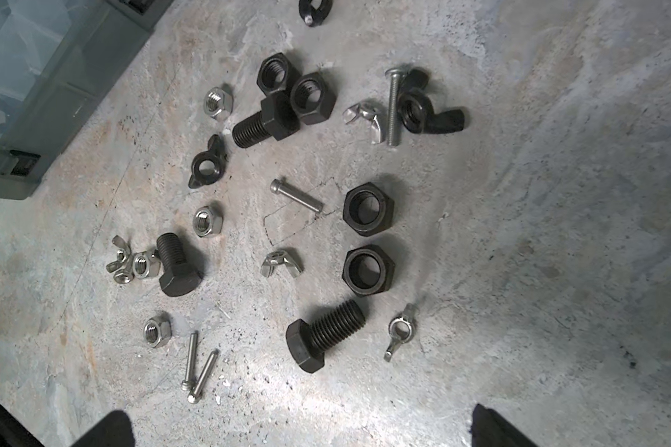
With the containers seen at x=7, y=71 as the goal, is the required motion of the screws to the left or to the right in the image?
left
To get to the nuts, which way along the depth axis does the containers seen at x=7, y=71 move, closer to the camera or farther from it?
closer
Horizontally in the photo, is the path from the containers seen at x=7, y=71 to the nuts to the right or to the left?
right
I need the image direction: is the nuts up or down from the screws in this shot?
up
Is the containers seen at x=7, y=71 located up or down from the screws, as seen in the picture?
up
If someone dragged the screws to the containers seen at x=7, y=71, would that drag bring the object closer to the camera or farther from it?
farther
